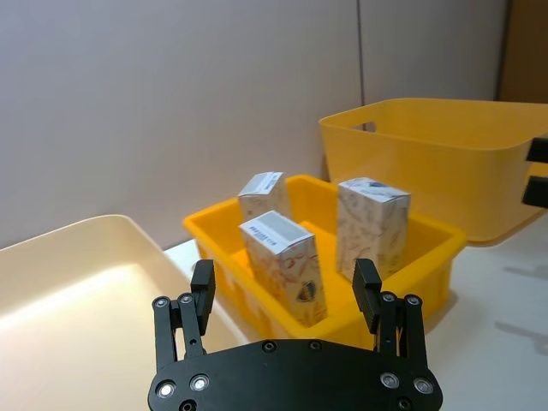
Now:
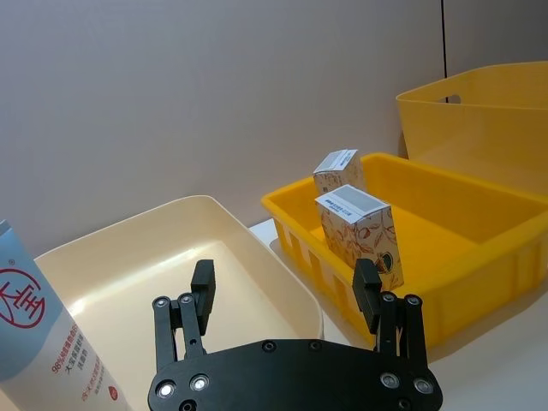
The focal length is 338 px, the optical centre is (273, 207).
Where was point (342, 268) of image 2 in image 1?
[265, 298]
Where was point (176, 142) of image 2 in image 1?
[87, 156]
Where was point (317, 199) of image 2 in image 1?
[241, 226]
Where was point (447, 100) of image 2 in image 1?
[364, 127]
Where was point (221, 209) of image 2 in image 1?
[138, 231]
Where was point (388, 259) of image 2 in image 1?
[311, 288]
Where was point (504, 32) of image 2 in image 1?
[411, 69]
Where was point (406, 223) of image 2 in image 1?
[328, 245]
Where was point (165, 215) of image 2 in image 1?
[72, 237]
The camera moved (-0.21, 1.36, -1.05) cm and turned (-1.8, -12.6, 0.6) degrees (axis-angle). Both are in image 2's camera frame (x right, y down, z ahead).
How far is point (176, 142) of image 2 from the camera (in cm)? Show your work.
In image 1: (87, 156)
Lens distortion: small
Without the rotation = (87, 156) rotated by (1.8, 12.6, -0.6) degrees = (174, 151)
Shift in y = 151 - 142 = 9 px, too small to triangulate
Estimated depth ≈ 43.6 cm
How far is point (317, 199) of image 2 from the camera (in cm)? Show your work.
In image 1: (241, 226)
Lens distortion: small
Without the rotation = (241, 226) rotated by (1.8, 12.6, -0.6) degrees = (316, 215)
Shift in y = 215 - 199 = 16 px
Pixels from centre = 215 - 207 = 8 px
Depth = (focal length * move down - pixels from centre * move ahead) / shift = (338 * 1.36 - 8 * (-1.05)) / 16 = (459.68 - (-8.4)) / 16 = 468.08 / 16 = 29.3 cm
